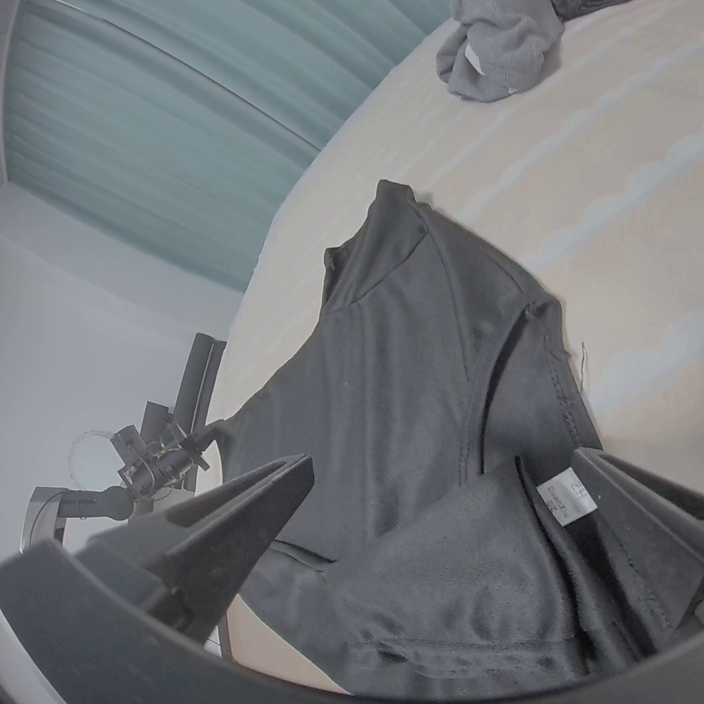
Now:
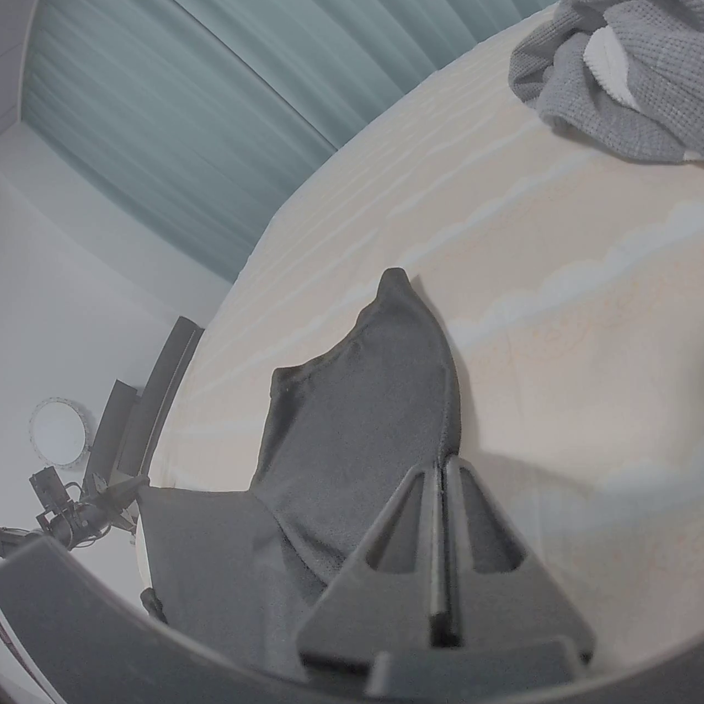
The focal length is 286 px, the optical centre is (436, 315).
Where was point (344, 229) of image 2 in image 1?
[350, 189]
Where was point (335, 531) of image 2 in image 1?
[374, 287]
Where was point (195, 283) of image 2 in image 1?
[207, 301]
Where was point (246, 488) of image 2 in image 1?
[313, 331]
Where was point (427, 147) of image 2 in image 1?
[397, 125]
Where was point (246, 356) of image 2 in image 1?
[292, 290]
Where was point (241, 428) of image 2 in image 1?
[301, 318]
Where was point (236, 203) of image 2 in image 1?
[235, 216]
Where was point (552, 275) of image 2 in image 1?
[454, 156]
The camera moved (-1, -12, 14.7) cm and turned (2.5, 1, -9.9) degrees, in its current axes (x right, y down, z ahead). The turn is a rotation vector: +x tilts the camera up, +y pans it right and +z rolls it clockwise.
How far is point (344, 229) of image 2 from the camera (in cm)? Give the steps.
In image 1: (350, 189)
Lens distortion: too large to triangulate
Depth ~ 32.2 cm
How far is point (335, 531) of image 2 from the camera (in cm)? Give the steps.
In image 1: (374, 287)
Lens distortion: too large to triangulate
Depth ~ 10.5 cm
